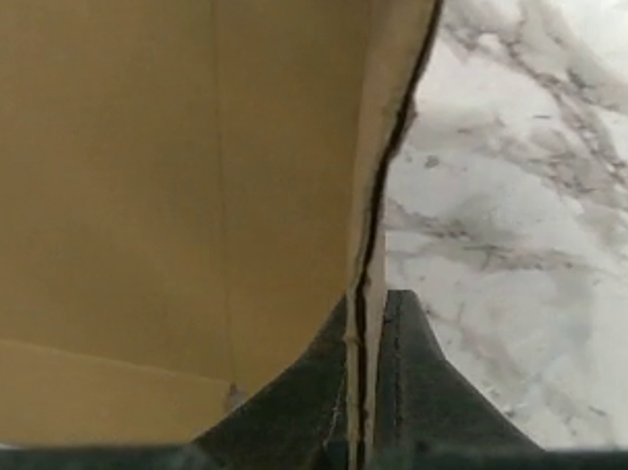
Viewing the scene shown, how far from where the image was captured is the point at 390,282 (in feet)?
1.386

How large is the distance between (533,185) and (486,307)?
2.78 inches

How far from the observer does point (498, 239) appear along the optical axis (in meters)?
0.418

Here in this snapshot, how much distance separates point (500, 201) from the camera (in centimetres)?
42.3

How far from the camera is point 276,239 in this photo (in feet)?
1.047

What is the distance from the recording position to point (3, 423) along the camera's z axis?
0.426 meters

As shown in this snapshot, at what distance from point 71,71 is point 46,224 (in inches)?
2.81

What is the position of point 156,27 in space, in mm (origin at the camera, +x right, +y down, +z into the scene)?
(-54, -72, 288)

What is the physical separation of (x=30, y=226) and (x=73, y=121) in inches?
2.26

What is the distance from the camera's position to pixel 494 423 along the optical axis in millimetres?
83

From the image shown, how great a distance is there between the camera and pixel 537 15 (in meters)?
0.446

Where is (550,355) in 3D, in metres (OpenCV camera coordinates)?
(0.118, 0.060, 0.398)

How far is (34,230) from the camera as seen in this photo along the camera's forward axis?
0.350m

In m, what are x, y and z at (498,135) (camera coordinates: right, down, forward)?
(0.100, -0.054, 0.432)

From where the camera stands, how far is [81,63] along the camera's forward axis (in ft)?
0.992
